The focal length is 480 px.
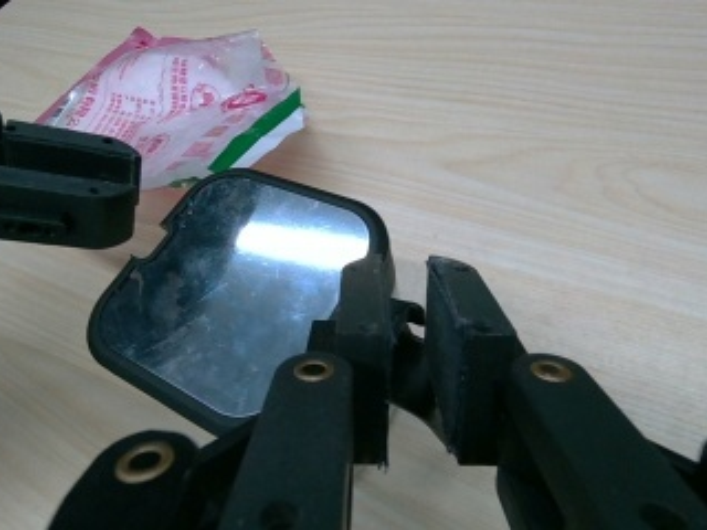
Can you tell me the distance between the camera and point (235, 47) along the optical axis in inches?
10.03

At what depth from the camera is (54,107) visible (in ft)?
1.003

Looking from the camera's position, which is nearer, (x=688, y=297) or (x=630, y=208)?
(x=688, y=297)

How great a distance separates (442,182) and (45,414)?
0.224m

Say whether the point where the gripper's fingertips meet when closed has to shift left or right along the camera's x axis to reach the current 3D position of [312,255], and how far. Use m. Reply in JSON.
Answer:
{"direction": "left", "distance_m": 0.023}

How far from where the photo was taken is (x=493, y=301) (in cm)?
8.6

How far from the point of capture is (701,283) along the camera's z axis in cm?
19.4

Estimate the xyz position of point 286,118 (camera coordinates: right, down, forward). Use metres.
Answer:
(-0.032, -0.070, 0.229)

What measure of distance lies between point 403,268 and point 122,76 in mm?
208

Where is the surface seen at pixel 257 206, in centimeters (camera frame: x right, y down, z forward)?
(-3.0, -1.8, 15.0)

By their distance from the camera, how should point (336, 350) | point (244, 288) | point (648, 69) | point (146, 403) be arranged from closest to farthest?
point (336, 350)
point (244, 288)
point (146, 403)
point (648, 69)

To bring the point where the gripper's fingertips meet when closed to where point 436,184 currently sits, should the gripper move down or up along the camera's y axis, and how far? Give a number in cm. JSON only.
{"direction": "up", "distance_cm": 5.1}

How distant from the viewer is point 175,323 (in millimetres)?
136

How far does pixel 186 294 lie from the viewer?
0.461ft

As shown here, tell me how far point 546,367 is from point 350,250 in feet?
0.211

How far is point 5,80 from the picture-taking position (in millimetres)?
403

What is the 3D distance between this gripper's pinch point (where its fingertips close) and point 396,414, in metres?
0.095

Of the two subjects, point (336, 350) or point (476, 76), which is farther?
point (476, 76)

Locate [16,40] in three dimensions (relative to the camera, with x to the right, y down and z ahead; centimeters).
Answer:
(-30.6, -20.4, 43.8)

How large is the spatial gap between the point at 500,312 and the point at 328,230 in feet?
0.230

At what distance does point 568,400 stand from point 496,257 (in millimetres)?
162

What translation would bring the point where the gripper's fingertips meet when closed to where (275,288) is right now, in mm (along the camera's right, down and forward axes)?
(-33, -2, 25)

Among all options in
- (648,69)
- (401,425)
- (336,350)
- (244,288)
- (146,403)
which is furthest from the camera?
(648,69)

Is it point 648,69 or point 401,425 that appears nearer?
point 401,425

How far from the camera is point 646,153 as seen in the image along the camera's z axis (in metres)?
0.233

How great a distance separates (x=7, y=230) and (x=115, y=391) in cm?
11.0

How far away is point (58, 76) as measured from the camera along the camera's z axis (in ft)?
1.275
